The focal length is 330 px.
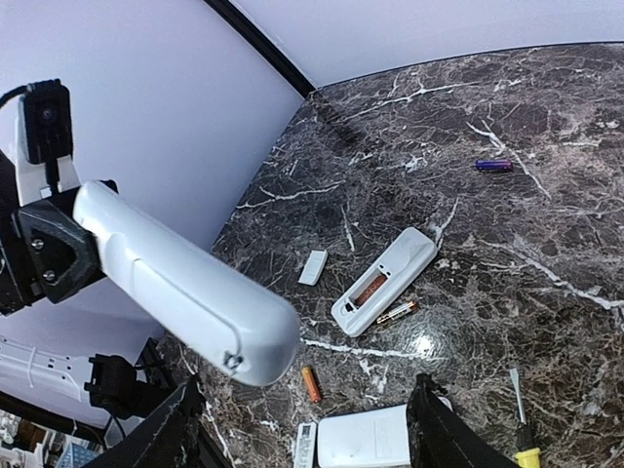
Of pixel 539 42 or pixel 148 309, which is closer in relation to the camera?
pixel 148 309

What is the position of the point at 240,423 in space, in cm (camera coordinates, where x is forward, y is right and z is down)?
(37.9, -8.1, 24.4)

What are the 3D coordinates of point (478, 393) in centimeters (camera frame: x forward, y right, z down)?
(23.0, 14.6, 13.2)

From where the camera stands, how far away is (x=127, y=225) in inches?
5.30

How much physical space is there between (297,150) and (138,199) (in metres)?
0.34

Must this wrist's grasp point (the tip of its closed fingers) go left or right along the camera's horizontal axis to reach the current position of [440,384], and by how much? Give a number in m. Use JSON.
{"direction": "right", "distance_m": 0.121}

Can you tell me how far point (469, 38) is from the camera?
45.2 centimetres

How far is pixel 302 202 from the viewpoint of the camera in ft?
1.79

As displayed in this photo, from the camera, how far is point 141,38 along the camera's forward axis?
22.20 inches

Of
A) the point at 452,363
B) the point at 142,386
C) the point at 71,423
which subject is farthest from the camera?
the point at 71,423

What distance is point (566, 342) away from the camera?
0.20m

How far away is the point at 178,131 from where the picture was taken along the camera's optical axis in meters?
0.65

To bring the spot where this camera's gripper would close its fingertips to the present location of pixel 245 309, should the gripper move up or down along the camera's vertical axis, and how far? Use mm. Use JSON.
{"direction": "up", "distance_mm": 26}

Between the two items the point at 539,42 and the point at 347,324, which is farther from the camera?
the point at 539,42

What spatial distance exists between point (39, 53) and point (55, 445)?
1175 mm

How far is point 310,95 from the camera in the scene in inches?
30.47

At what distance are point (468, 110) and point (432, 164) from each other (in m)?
0.10

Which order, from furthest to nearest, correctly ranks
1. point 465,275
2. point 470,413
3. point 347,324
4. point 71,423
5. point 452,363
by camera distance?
point 71,423, point 347,324, point 465,275, point 452,363, point 470,413

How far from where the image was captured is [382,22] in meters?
0.52

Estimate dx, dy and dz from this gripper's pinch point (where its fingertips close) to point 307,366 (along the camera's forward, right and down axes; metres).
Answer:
(0.272, 0.005, 0.099)

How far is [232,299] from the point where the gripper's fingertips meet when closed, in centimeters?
4.4

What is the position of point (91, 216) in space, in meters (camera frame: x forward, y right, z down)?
(0.141, -0.104, -0.009)

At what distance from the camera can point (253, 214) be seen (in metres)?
0.64

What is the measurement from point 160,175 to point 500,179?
0.60 m

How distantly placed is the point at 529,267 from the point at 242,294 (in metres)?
0.27

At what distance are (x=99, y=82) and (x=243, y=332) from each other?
2.165 feet
